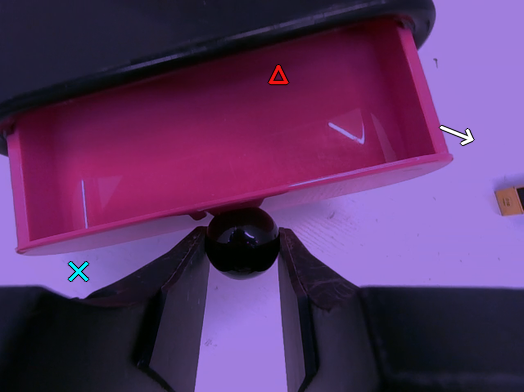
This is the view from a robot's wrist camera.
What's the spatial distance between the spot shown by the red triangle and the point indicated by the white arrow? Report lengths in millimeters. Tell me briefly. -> Best guess: 226 millimetres.
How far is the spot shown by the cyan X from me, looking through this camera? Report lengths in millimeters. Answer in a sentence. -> The camera is 282 millimetres from the spot shown by the cyan X.
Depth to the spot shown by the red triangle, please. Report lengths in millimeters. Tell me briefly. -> Maybe 156 millimetres.
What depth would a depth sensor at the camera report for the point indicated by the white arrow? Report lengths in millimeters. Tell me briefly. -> About 287 millimetres.
